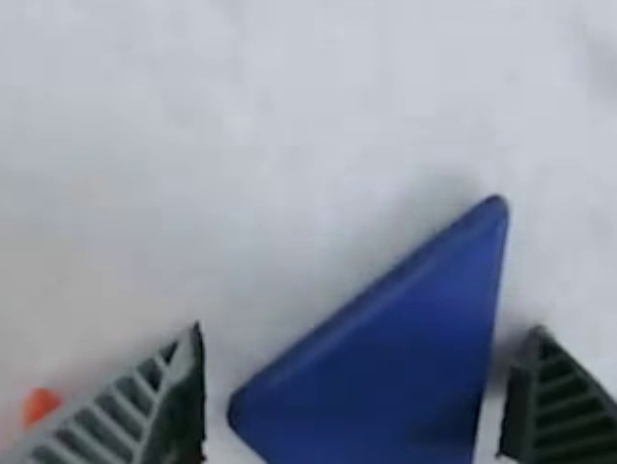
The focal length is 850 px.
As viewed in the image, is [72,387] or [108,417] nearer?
[108,417]

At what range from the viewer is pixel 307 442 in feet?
0.391

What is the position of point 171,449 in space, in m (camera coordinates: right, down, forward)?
(-0.017, 0.027, 0.106)

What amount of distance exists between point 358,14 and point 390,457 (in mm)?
60

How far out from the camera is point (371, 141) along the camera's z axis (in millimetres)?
110

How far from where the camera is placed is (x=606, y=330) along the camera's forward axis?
120 millimetres

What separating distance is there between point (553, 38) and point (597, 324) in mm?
40

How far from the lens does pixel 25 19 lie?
0.343 feet

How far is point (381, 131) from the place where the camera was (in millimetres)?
110

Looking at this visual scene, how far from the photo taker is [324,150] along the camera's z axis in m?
0.111

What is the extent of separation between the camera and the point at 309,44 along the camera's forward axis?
106 mm

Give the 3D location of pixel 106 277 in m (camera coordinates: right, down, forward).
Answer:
(-0.028, 0.006, 0.117)

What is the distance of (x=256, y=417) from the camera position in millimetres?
118

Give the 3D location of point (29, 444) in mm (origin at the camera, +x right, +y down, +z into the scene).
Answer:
(-32, 24, 97)

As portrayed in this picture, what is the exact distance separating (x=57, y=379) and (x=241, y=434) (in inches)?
1.11

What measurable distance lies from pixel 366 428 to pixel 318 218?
3.0 centimetres

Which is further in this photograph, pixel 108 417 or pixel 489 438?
pixel 489 438

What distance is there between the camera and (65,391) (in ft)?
0.406

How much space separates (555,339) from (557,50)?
39mm

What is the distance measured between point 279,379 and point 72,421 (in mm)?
29

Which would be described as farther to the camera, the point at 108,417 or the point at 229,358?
the point at 229,358
